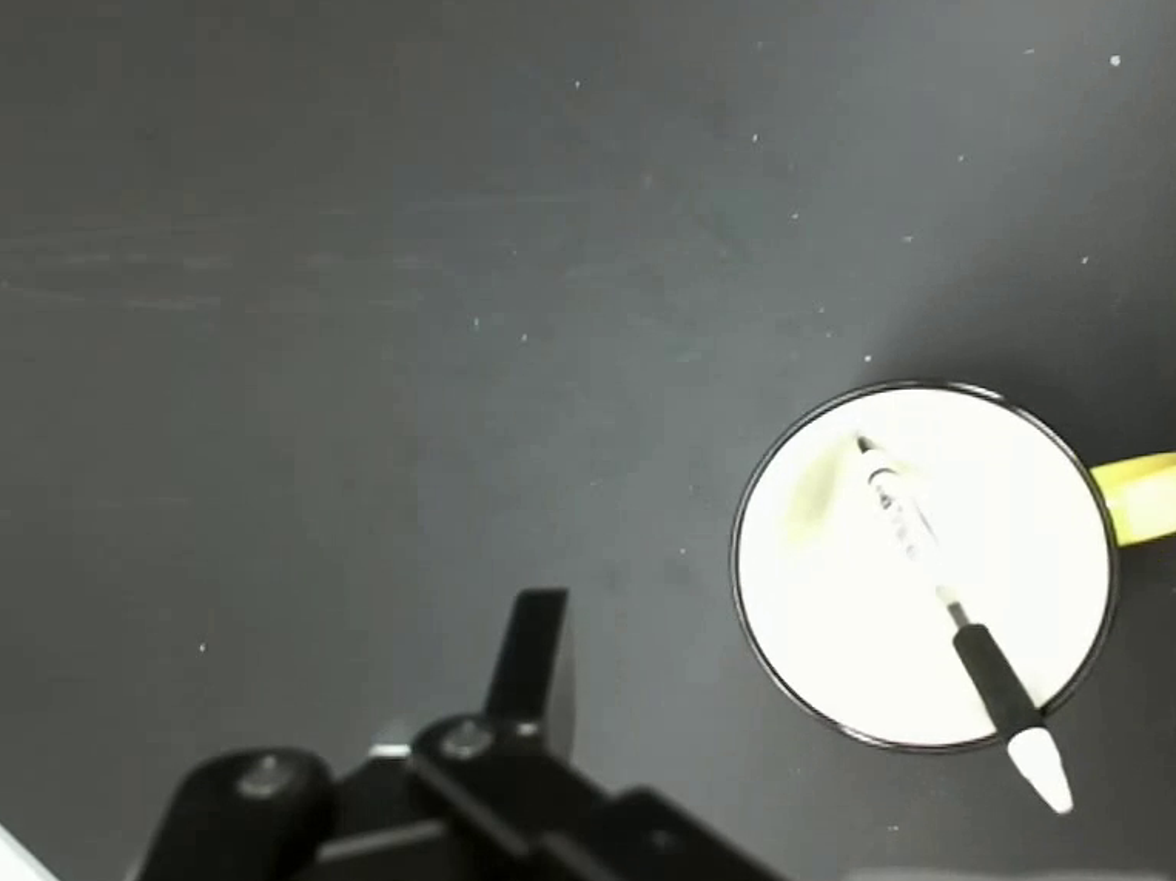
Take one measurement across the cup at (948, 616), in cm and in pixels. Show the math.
Actual size ≈ 9.2 cm
Edge pixels: (910, 750), (1011, 403)
Size in pixels = sqrt((1011 - 910)^2 + (750 - 403)^2) = 361 px
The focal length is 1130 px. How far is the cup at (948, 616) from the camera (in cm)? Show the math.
Depth = focal length * actual size / size in pixels = 1130 * 9.2 / 361 = 28.8 cm
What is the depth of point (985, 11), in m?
0.35
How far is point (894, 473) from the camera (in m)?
0.30
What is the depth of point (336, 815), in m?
0.11
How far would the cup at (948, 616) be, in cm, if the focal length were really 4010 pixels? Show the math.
Depth = focal length * actual size / size in pixels = 4010 * 9.2 / 361 = 102.2 cm
